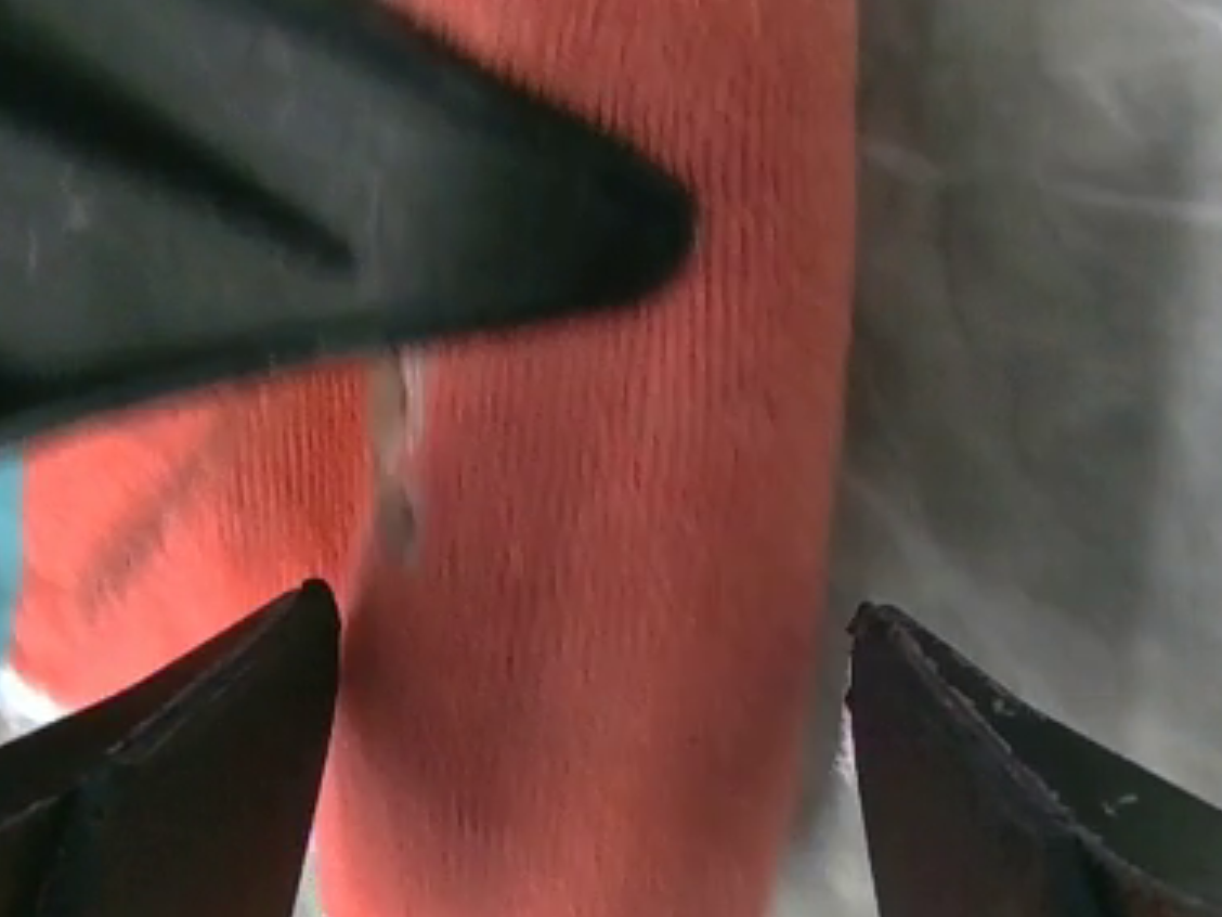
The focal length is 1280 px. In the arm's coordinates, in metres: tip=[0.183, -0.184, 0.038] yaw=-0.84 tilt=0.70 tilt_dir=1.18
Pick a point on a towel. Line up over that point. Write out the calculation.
Towel: at (563, 525)
Where the gripper would land: (591, 621)
Offset right in the picture: about 0.001 m
Offset up in the picture: about 0.015 m
Picture right, in the arm's axes = (cos(yaw), sin(yaw)) = (cos(-0.84), sin(-0.84)) = (0.667, -0.745)
Picture up, in the arm's axes = (-sin(yaw), cos(yaw)) = (0.745, 0.667)
Move = offset right * picture right + offset up * picture up = 0.001 * (0.667, -0.745) + 0.015 * (0.745, 0.667) = (0.012, 0.009) m
Target = tip + move = (0.183, -0.184) + (0.012, 0.009) = (0.195, -0.175) m
Length of the move = sqrt(0.012^2 + 0.009^2) = 0.015 m
Lined up before moving (within 0.02 m)? 0.015 < 0.02, so yes
